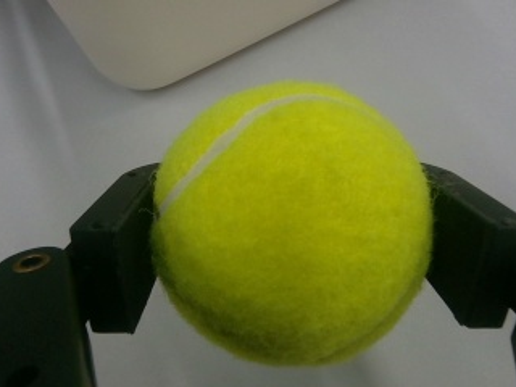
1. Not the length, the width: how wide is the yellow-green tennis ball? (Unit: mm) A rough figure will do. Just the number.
64
